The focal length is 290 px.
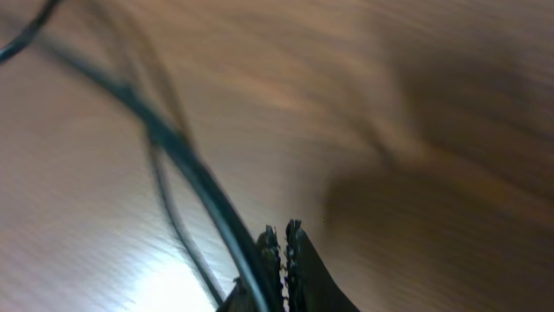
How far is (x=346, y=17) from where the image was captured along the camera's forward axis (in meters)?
0.169

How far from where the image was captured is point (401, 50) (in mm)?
165

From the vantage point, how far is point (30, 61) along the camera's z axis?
17.5 cm

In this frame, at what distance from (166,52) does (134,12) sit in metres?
0.035

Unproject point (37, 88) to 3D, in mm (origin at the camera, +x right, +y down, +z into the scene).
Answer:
(-147, -42, 172)

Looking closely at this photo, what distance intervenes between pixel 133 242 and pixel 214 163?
0.202ft

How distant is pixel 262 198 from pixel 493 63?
0.497 feet

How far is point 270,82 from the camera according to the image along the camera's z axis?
0.543 ft

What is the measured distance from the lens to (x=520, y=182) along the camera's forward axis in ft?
0.494

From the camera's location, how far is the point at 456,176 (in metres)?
0.153

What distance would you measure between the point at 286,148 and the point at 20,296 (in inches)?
6.56

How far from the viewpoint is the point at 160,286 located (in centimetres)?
15.2

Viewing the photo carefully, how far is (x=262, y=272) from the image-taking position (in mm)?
73

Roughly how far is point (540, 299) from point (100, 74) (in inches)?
10.61

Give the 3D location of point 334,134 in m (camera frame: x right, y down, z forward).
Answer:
(0.032, -0.012, 0.159)

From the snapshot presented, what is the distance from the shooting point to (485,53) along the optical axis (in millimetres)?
162

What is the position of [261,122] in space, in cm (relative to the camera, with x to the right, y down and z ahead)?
(-0.9, -1.9, 16.2)

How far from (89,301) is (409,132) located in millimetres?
198
